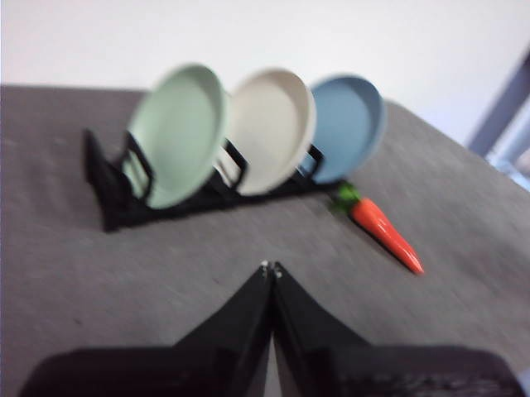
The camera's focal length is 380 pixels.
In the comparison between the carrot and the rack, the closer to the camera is the rack.
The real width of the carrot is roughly 0.03 metres.
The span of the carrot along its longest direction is 0.18 metres.
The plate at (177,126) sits 0.52 metres from the camera.
